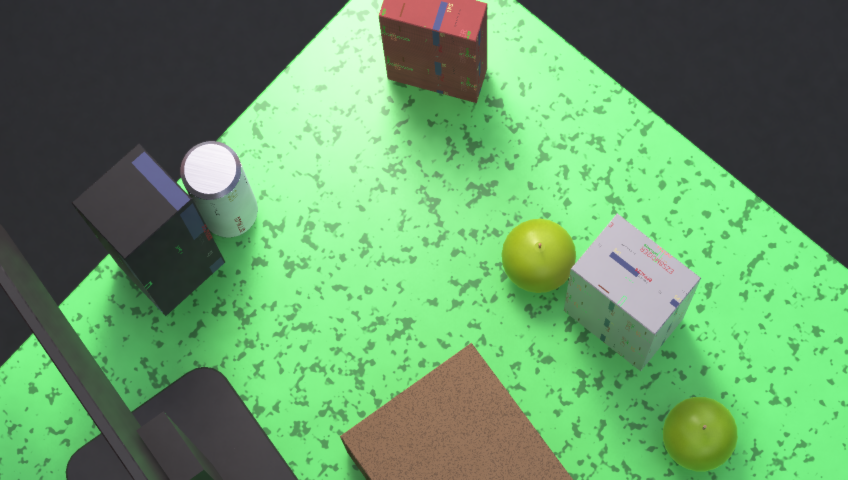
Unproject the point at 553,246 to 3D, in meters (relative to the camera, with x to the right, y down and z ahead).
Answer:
(0.115, 0.006, 1.726)

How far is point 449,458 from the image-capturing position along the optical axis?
1.646 m

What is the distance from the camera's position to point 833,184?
275.3 cm

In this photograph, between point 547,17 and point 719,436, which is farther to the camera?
point 547,17

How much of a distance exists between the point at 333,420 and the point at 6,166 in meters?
1.199

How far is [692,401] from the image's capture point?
169.8 cm

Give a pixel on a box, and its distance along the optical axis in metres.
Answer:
(150, 229), 1.586 metres

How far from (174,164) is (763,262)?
48.08 inches

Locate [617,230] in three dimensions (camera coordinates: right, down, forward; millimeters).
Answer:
(162, -8, 1628)

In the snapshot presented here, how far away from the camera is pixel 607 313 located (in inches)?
65.36

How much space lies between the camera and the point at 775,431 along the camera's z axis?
1738 mm

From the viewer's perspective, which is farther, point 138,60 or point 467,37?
point 138,60

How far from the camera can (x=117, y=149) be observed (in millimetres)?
2800

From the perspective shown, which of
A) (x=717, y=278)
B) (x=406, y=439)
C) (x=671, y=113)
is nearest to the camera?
(x=406, y=439)

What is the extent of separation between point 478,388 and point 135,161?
34.8 cm

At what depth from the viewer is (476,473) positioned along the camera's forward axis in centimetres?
164.2

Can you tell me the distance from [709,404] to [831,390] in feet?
0.423

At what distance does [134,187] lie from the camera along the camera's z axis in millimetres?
1595
